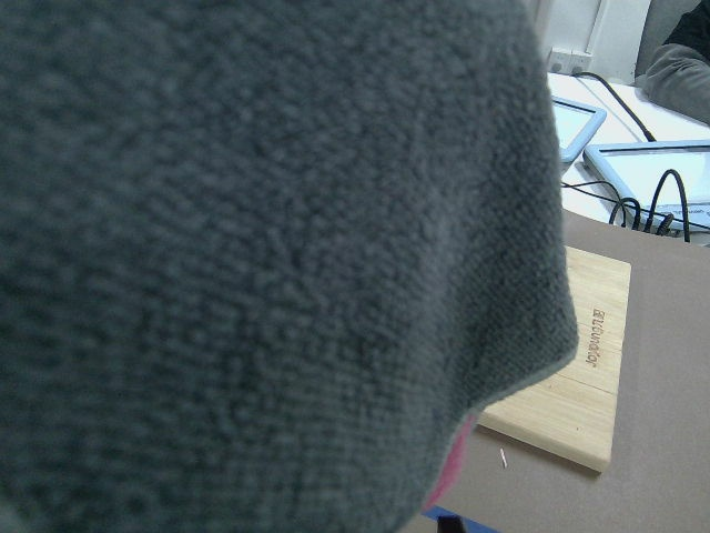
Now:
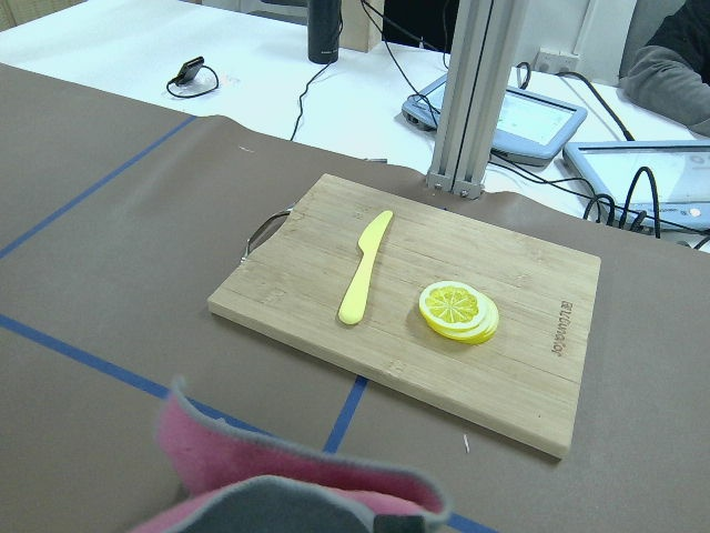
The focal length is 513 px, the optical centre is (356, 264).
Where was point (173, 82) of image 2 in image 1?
hidden
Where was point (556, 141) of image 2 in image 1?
[576, 144]
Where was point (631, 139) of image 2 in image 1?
[653, 139]
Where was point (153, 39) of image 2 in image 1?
hidden
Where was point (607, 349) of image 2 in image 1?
[642, 358]
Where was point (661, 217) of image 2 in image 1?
[690, 219]
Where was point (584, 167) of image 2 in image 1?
[606, 169]
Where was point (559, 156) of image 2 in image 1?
[580, 158]
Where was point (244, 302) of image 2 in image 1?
hidden
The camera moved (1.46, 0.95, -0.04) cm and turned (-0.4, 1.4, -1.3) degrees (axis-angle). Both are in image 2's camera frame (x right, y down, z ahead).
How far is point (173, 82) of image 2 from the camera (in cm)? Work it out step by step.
Match in image 1: hidden, so can't triangulate
Depth ≈ 104.9 cm
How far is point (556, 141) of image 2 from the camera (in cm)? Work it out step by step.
Match in image 1: (576, 144)
Lens distortion: small
Without the rotation = (576, 144) rotated by (0.4, -1.4, 1.3) degrees = (564, 146)
Shift in x = 564 - 556 = 8 px, too small to triangulate
Depth ≈ 89.4 cm
